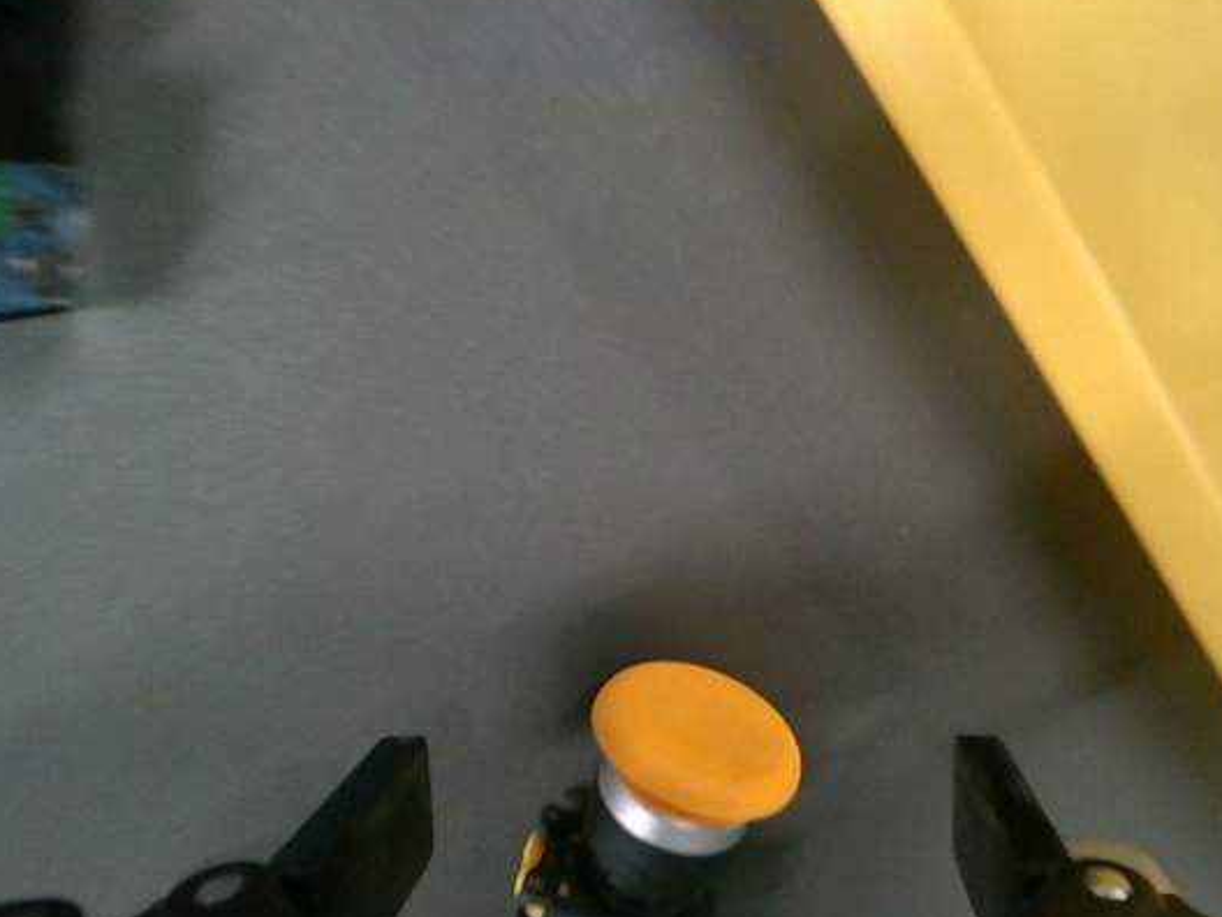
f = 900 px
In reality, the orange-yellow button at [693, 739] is 3.9 cm wide.
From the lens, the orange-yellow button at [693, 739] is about 15.7 cm away.
